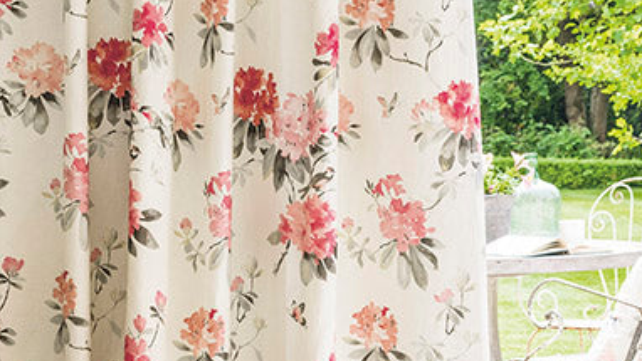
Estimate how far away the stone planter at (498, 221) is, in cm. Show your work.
Opposite edges: (497, 193), (497, 239)
Real size ~ 17.0 cm
Size in pixels = 239 - 193 = 46 px
Focal length ~ 1670 px
Distance = focal length * real size / size in pixels = 1670 * 17.0 / 46 = 617.2 cm
